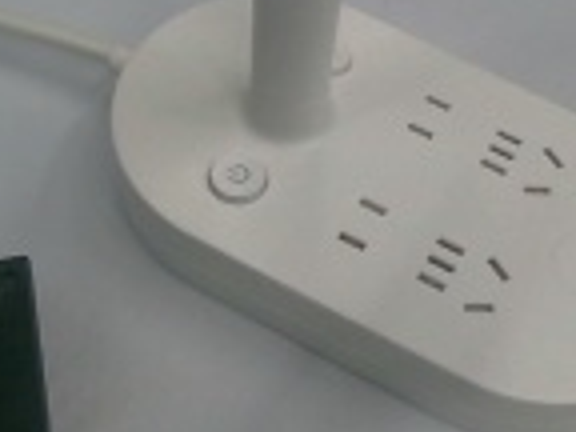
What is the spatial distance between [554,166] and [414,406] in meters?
0.082

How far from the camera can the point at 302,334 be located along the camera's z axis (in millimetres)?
245

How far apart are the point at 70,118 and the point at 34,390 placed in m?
0.213

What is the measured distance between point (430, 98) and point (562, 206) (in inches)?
2.05

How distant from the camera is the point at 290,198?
0.242 metres

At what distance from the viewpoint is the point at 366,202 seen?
24.3cm

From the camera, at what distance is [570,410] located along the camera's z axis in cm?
21.8

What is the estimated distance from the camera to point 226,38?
0.272 meters

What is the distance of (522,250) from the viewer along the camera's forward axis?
236 millimetres

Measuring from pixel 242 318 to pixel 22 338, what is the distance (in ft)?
0.565

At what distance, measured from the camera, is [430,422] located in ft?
0.790

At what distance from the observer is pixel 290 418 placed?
24.0 centimetres

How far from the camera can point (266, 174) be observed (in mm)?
243

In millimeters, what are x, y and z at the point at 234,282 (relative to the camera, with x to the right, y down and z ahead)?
(-14, 18, 244)

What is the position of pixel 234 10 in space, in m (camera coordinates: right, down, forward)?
(-0.016, -0.065, 0.278)

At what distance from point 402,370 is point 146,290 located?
8.0 cm

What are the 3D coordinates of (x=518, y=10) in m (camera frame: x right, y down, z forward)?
(0.089, -0.079, 0.327)

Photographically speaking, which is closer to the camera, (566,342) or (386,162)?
(566,342)

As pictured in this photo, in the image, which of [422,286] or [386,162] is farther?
[386,162]

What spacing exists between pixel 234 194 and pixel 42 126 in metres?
0.084
